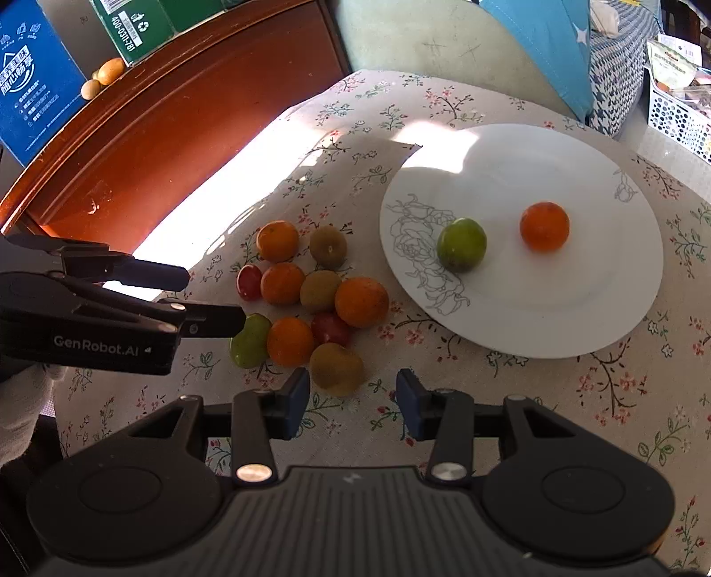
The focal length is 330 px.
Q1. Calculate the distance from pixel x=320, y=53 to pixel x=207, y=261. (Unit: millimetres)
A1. I get 304 mm.

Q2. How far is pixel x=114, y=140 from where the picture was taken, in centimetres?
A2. Pixel x=114, y=140 sits about 24.1 cm away.

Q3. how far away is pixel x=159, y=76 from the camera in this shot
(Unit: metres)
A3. It's 0.228 m away.

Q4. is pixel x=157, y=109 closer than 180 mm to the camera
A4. no

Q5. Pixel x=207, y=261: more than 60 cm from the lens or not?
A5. no

